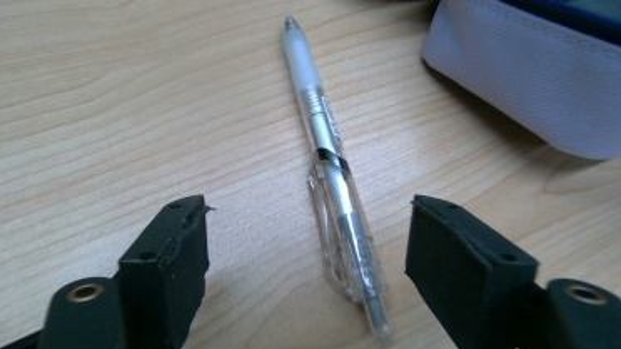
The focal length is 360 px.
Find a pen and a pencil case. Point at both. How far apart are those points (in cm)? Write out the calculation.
Pen: pixel (351, 266), depth ~ 11.4 cm
Pencil case: pixel (531, 52), depth ~ 12.6 cm
Difference in the image plane ~ 9.8 cm
Depth difference = 12.6 - 11.4 = 1.2 cm
Total distance = sqrt(difference in the image plane**2 + depth difference**2) = sqrt(9.8**2 + 1.2**2) = 9.9 cm
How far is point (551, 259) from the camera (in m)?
0.127
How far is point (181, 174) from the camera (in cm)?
13.5
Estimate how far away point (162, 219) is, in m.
0.083
